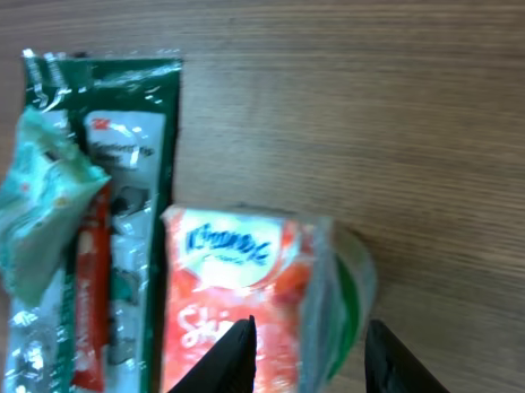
Q1. how much left or right till im lined up with the green packet at (105, 97)
[A] 14.9 centimeters to the right [B] 14.9 centimeters to the left
A1. [B] 14.9 centimeters to the left

Q2. How far left or right should I steer the arm to line up with the pale green pouch?
[A] 17.5 centimeters to the left [B] 17.5 centimeters to the right
A2. [A] 17.5 centimeters to the left

Q3. As viewed from the wrist camera, by how much is the green packet at (105, 97) above or below the gripper's line?
[A] 3.1 centimeters down [B] 3.1 centimeters up
A3. [B] 3.1 centimeters up

Q4. Robot self-check: advance 50 centimeters in gripper direction; still short of the green packet at (105, 97)?
[A] Yes [B] No
A4. [B] No

